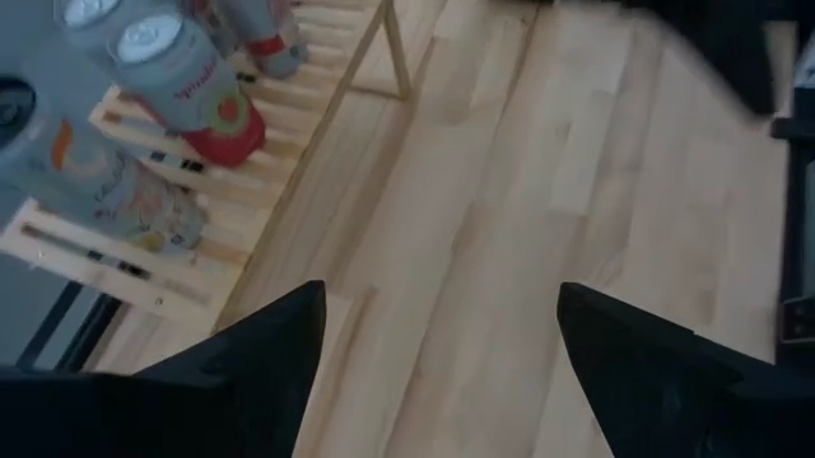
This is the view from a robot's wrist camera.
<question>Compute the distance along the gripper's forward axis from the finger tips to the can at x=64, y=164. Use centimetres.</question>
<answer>13.2 cm</answer>
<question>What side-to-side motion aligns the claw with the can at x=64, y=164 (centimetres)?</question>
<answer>20.6 cm to the left</answer>
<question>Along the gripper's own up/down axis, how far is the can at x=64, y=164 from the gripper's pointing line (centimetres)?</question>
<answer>1.3 cm up</answer>
